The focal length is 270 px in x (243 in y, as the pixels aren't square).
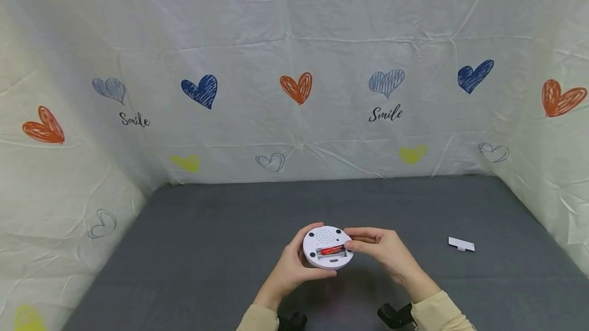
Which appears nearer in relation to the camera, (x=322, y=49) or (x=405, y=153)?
(x=322, y=49)

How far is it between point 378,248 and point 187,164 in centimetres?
57.5

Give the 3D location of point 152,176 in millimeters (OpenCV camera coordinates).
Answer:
(-411, 34, 834)

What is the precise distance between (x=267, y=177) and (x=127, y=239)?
0.377 m

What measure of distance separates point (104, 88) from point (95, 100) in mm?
38

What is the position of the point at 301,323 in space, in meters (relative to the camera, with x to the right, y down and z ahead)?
(0.013, 0.293, 0.463)

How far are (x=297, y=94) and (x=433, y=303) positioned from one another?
494 millimetres

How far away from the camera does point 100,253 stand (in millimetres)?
643

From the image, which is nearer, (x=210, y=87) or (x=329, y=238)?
(x=329, y=238)

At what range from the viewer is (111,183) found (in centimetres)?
70.6

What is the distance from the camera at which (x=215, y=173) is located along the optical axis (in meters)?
0.800

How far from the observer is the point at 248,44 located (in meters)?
0.540

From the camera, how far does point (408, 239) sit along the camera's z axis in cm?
61.0

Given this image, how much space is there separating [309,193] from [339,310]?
0.339 metres

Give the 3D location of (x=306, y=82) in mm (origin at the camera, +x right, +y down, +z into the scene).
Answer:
(27, -206, 601)

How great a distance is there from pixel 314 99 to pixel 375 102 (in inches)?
5.77

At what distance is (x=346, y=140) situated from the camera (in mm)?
702

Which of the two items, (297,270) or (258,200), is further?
(258,200)

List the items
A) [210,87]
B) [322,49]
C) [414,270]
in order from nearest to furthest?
[414,270], [322,49], [210,87]

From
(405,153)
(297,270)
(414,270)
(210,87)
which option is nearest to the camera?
(414,270)

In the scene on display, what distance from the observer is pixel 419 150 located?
734mm

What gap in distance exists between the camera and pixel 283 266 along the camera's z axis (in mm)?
465

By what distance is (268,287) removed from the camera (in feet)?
1.474
